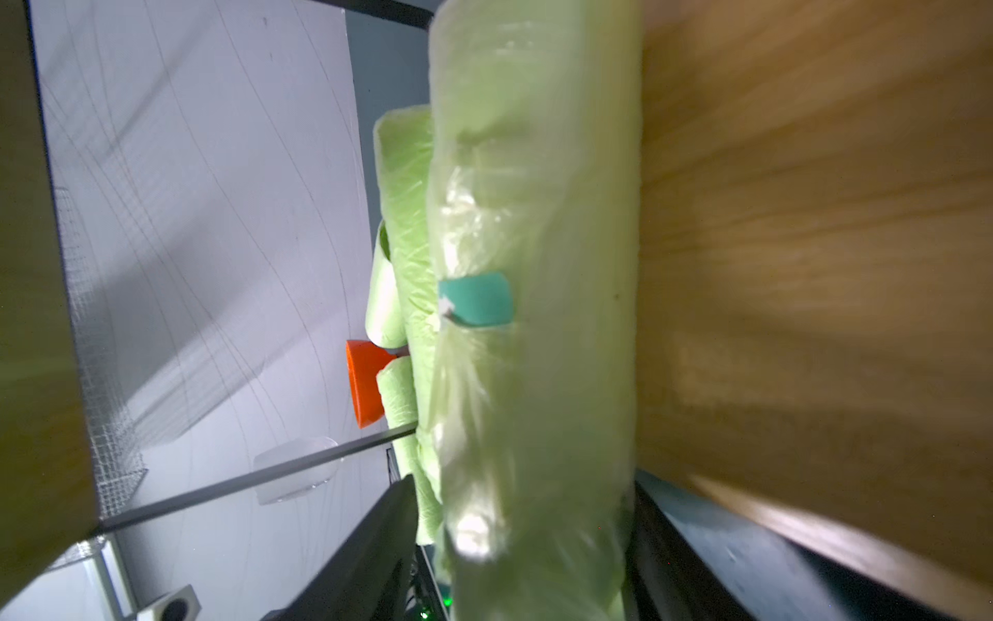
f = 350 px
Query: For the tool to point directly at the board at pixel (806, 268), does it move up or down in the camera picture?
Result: up
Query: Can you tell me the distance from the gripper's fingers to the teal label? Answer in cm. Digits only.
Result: 6.0
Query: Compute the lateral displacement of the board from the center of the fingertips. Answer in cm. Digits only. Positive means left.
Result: -5.2
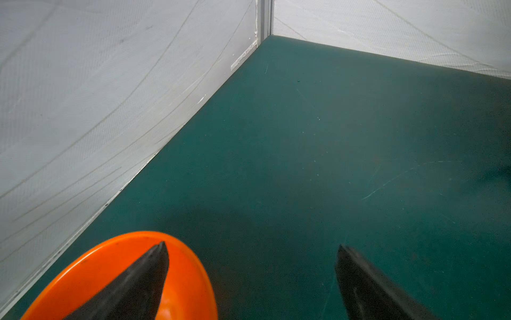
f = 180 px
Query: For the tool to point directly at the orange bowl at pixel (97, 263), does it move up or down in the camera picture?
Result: down
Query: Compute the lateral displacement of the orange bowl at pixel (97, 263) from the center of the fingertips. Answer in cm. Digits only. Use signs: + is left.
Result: 10.4
